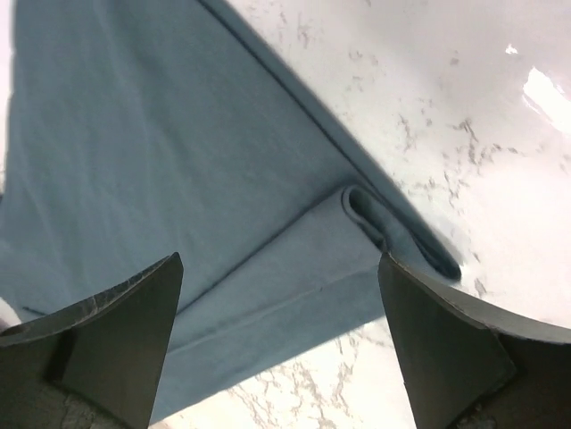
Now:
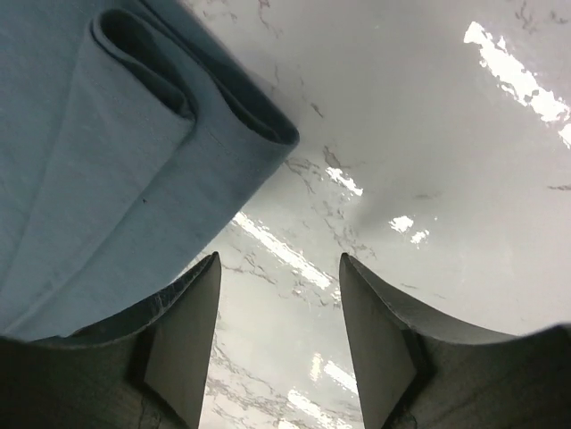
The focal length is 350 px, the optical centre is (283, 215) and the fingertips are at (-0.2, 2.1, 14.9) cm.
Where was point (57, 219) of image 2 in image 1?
[241, 290]
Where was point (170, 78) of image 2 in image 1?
[378, 227]
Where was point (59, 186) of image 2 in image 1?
[254, 270]
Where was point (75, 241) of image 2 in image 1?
[251, 306]
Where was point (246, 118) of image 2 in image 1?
[426, 256]
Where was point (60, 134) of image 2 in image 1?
[271, 240]
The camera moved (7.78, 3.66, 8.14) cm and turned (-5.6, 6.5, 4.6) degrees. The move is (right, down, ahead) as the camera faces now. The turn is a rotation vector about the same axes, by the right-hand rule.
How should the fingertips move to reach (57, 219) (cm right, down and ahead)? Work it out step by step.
Same point in image 1: (241, 290)
Lens distortion: small
Corrected for the turn = (241, 290) rotated by (5.6, -6.5, -4.6) degrees = (206, 261)
Parallax in x = 206 - 57 = 149 px
Pixels from centre = 206 - 283 = -77 px
Depth = (focal length * move right - pixels from centre * move ahead) / parallax = (350 * 7.78 - (-77) * 8.14) / 149 = (2723 - (-626.78)) / 149 = 3349.78 / 149 = 22.5 cm
Right of the camera ~ -14.7 cm
Down from the camera ~ 0.3 cm
From the fingertips = (right, down, depth) - fingertips = (-14.7, 0.3, 22.5) - (-0.2, 2.1, 14.9) = (-14.5, -1.8, 7.6) cm
If I closed now, would that point be between the fingertips? no
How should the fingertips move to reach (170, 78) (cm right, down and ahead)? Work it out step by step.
Same point in image 1: (378, 227)
Lens distortion: small
Corrected for the turn = (378, 227) rotated by (5.6, -6.5, -4.6) degrees = (336, 187)
Parallax in x = 336 - 170 = 166 px
Pixels from centre = 336 - 283 = 53 px
Depth = (focal length * move right - pixels from centre * move ahead) / parallax = (350 * 7.78 - 53 * 8.14) / 166 = (2723 - 431.42) / 166 = 2291.58 / 166 = 13.8 cm
Right of the camera = (x - centre x) * depth / focal length = (170 - 283) * 13.8 / 350 = -4.5 cm
Down from the camera = (y - centre y) * depth / focal length = (78 - 215) * 13.8 / 350 = -5.4 cm
From the fingertips = (right, down, depth) - fingertips = (-4.5, -5.4, 13.8) - (-0.2, 2.1, 14.9) = (-4.3, -7.5, -1.1) cm
If I closed now, would that point be between the fingertips? no
